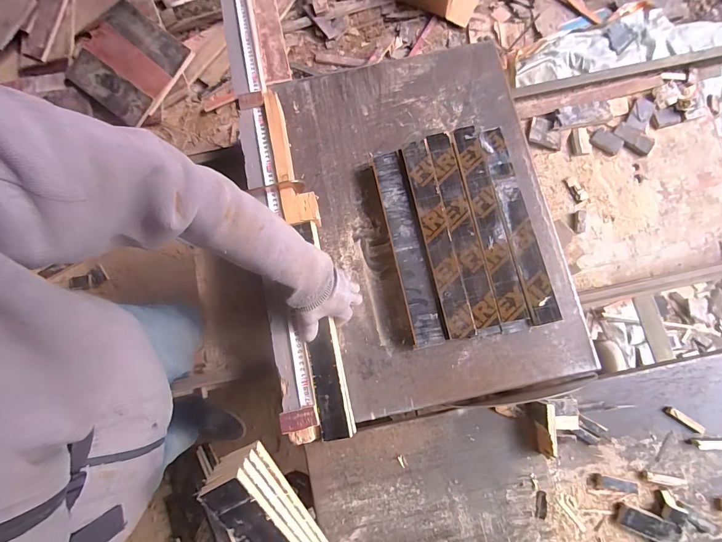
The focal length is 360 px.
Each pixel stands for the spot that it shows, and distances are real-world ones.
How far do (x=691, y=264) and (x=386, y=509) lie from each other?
2.609 ft

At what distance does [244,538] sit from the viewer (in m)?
0.400

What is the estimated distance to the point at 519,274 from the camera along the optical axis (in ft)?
2.052

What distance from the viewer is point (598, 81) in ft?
2.663

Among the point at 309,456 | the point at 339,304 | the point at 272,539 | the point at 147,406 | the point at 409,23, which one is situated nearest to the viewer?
the point at 272,539

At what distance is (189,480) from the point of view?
49.66 inches

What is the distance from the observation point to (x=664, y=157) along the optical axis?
2.625 ft

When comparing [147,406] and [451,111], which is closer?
[147,406]

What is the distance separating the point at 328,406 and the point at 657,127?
0.940 metres

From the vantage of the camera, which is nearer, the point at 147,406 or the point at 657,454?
the point at 147,406

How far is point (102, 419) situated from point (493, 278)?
596 mm

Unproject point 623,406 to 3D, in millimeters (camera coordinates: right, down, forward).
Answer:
(464, 238, 626)

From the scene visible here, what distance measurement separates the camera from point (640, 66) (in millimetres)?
816

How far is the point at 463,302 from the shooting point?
0.620 metres

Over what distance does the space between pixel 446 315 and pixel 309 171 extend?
0.397 meters

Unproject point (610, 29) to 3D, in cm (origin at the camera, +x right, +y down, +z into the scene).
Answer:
(107.6, -104.0, 152.9)

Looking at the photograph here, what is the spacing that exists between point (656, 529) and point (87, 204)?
35.23 inches

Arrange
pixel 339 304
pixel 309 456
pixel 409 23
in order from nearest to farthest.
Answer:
1. pixel 339 304
2. pixel 309 456
3. pixel 409 23

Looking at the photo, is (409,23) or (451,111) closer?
(451,111)

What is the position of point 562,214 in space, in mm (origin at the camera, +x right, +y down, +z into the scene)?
(444, -126, 783)

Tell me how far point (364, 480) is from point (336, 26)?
1.691 m

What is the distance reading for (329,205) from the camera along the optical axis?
0.720 meters

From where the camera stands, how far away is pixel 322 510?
24.30 inches
